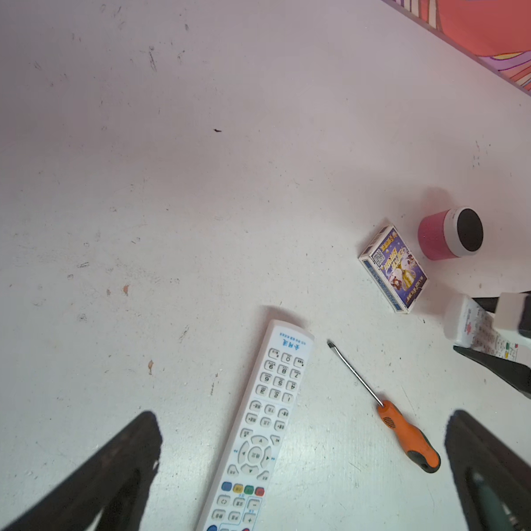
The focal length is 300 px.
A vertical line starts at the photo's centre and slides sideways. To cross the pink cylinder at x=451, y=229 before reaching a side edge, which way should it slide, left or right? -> right
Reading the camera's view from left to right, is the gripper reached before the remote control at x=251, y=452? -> no
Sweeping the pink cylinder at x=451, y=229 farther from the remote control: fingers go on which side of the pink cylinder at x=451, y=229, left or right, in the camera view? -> left
